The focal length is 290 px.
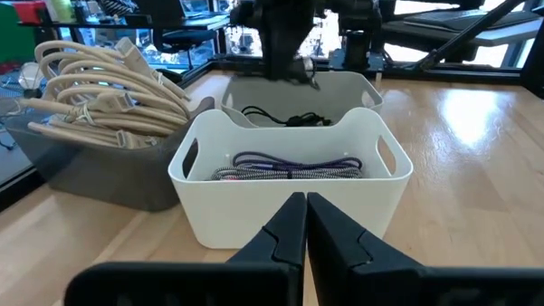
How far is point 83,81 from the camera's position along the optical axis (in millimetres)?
282

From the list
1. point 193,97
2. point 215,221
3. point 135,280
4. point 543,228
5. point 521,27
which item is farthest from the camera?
point 521,27

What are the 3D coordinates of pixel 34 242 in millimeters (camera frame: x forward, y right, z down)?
(280, -227, 85)

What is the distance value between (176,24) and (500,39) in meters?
1.795

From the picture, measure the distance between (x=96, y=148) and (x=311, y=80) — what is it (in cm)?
29.3

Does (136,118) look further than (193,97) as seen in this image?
No

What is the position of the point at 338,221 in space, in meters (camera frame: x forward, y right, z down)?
(0.079, 0.018, 0.019)

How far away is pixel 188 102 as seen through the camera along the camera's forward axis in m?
0.341

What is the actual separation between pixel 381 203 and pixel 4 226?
1.205 feet

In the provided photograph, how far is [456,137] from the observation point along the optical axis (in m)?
0.434

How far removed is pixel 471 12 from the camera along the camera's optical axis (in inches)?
36.42

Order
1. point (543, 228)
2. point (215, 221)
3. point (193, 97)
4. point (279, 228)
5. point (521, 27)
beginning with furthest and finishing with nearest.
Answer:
point (521, 27) → point (193, 97) → point (543, 228) → point (215, 221) → point (279, 228)

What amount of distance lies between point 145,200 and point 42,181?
0.527 feet

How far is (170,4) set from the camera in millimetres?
2030

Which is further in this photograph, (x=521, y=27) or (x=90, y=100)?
(x=521, y=27)

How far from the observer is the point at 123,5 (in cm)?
240.9

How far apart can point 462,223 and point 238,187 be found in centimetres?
22.7

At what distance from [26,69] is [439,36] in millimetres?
2649

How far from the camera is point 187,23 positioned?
77.39 inches

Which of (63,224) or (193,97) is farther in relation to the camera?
(193,97)

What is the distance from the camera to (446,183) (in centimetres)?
33.9

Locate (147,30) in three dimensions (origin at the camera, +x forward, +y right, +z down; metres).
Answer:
(2.746, -1.169, -1.148)

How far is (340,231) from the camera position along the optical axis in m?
0.073
